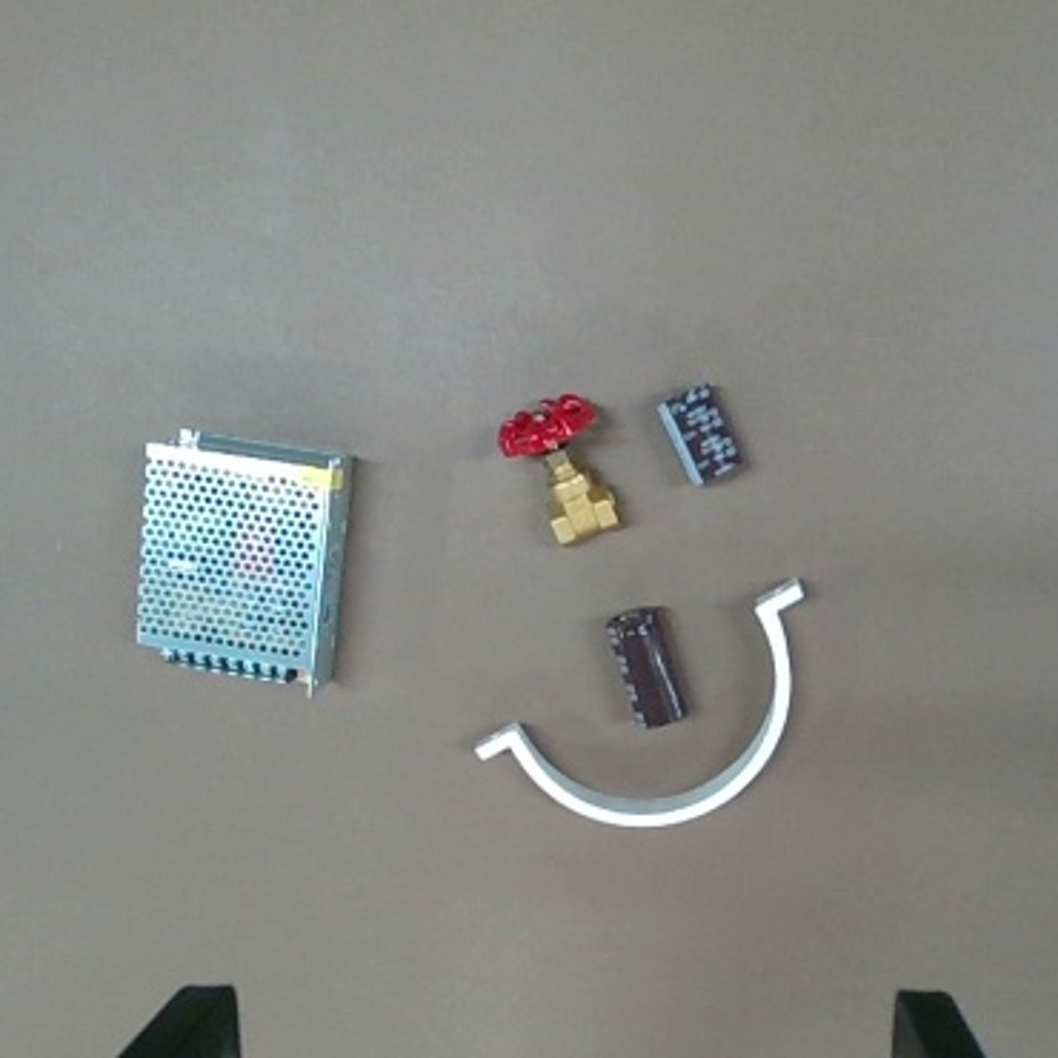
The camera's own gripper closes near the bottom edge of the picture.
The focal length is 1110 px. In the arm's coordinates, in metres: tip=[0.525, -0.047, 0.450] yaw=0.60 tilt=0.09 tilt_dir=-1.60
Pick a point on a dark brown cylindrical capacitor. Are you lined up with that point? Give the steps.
Dark brown cylindrical capacitor: at (636, 633)
Where the gripper would land: (658, 616)
Error right in the image ≈ -0.012 m
Error up in the image ≈ -0.007 m
Image right, in the arm's axes = (cos(yaw), sin(yaw)) = (cos(0.60), sin(0.60)) = (0.825, 0.565)
Image up, in the arm's axes = (-sin(yaw), cos(yaw)) = (-0.565, 0.825)
Move = error right · image right + error up · image up = -0.012 · (0.825, 0.565) + (-0.007) · (-0.565, 0.825) = (-0.006, -0.013) m
Target = tip + move = (0.525, -0.047) + (-0.006, -0.013) = (0.519, -0.060) m
Length of the move = √((-0.006)² + (-0.013)²) = 0.014 m
Lined up (within 0.02 m)? 0.014 < 0.02, so yes
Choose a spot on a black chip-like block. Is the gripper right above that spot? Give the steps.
Black chip-like block: at (693, 418)
Where the gripper would land: (658, 616)
Error right in the image ≈ 0.021 m
Error up in the image ≈ 0.105 m
Image right, in the arm's axes = (cos(yaw), sin(yaw)) = (cos(0.60), sin(0.60)) = (0.825, 0.565)
Image up, in the arm's axes = (-sin(yaw), cos(yaw)) = (-0.565, 0.825)
Move = error right · image right + error up · image up = 0.021 · (0.825, 0.565) + 0.105 · (-0.565, 0.825) = (-0.042, 0.098) m
Target = tip + move = (0.525, -0.047) + (-0.042, 0.098) = (0.483, 0.051) m
Length of the move = √((-0.042)² + 0.098²) = 0.107 m
Lined up (within 0.02 m)? 0.107 ≥ 0.02, so no
